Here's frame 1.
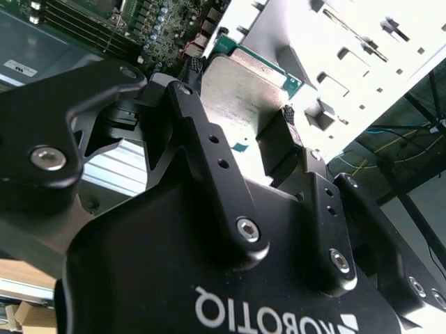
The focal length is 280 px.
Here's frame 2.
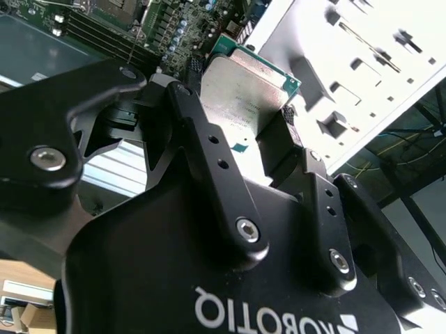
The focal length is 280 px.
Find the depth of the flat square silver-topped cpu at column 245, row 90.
144 mm

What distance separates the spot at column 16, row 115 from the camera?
67 mm

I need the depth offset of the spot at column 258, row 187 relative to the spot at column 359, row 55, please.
-342 mm

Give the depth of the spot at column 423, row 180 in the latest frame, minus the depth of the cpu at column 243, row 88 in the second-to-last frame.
1260 mm

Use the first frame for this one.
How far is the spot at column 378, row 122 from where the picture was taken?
1428 mm

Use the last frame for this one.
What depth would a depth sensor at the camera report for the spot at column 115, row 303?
52 mm

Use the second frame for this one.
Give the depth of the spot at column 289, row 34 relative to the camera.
419 mm

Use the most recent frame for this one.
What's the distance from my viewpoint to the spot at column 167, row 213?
72 mm

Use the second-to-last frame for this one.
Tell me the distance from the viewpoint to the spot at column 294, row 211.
97 mm

